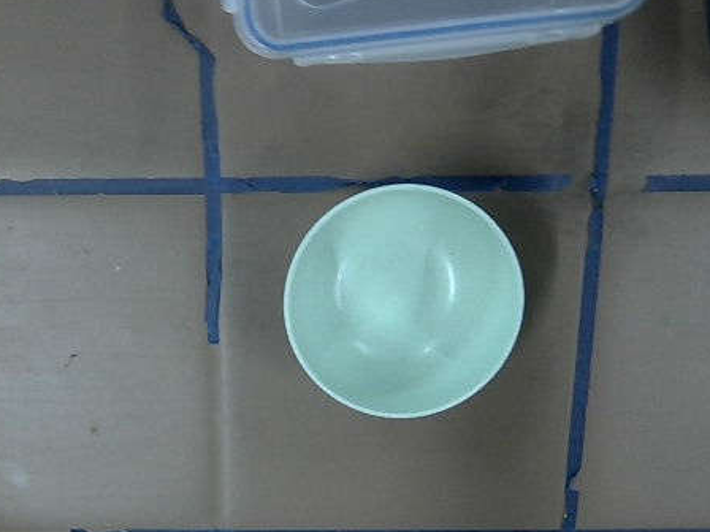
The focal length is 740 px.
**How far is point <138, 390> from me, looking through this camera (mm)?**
473mm

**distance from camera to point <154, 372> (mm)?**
471mm

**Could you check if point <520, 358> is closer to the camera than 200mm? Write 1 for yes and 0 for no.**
0

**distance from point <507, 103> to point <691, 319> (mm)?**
182mm

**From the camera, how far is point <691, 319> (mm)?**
481mm

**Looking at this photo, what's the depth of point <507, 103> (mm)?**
455mm

